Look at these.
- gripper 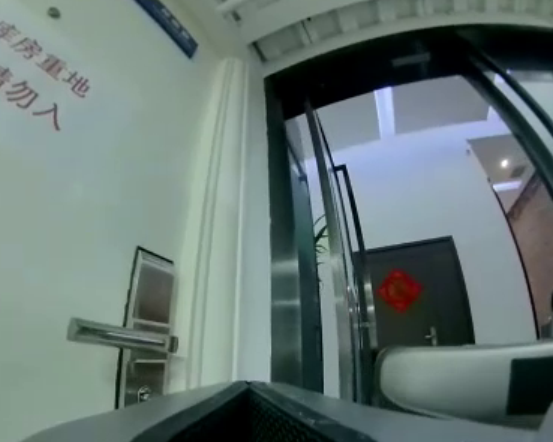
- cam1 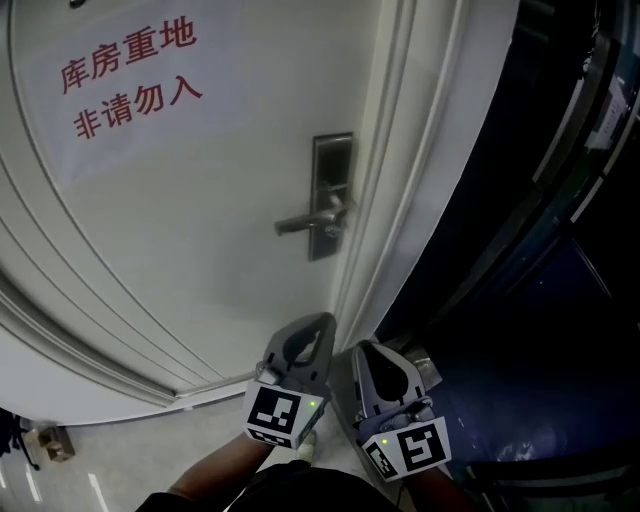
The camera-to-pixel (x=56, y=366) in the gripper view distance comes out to 13 centimetres.
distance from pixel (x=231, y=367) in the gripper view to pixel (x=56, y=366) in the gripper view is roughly 26 centimetres
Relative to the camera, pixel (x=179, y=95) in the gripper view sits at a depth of 48 centimetres.
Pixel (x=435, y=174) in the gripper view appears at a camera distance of 348 centimetres.
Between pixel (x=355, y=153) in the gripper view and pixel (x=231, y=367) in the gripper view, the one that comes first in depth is pixel (x=231, y=367) in the gripper view.
